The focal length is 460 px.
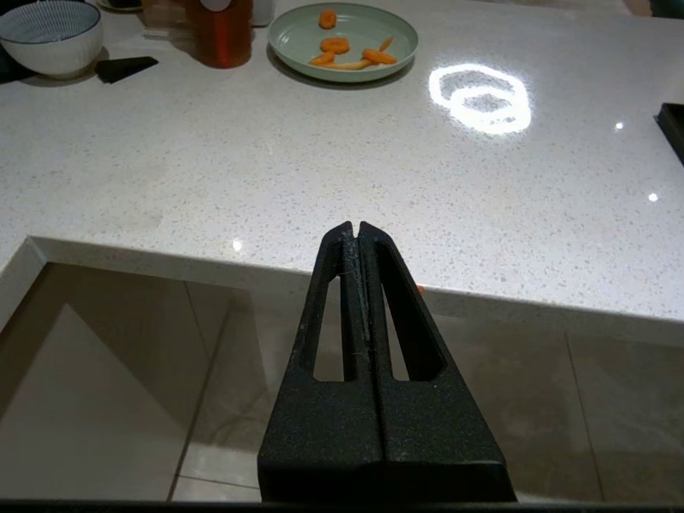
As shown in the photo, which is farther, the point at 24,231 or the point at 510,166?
the point at 510,166

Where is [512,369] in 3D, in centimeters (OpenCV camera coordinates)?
(47.1, 31.4, 131.7)

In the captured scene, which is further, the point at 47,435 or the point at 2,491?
the point at 47,435

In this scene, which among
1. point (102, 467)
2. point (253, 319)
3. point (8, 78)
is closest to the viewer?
point (8, 78)

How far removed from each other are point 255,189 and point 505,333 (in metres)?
1.125

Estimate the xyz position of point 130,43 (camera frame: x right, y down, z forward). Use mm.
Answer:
(-290, -291, 618)

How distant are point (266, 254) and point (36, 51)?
0.364 meters

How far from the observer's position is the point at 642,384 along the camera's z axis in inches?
51.77

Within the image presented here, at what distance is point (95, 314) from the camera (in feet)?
1.815

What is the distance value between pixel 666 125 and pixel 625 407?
976mm

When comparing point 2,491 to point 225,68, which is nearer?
point 2,491

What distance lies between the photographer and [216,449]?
1.100m

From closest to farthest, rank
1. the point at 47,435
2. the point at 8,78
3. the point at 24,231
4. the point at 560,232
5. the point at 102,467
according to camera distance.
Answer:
1. the point at 24,231
2. the point at 560,232
3. the point at 47,435
4. the point at 8,78
5. the point at 102,467

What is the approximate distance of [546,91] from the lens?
61.0cm

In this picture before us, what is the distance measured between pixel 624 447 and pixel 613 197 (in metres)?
0.993

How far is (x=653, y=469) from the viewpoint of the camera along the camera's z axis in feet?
3.823

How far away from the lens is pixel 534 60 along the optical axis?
0.661m

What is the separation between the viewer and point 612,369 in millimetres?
1339

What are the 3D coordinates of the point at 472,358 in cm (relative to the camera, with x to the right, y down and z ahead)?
(36.1, 28.7, 132.5)

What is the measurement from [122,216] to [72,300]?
0.156m

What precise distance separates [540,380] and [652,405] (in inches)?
11.38

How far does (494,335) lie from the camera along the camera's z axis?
1378mm

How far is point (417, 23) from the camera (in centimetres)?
72.0
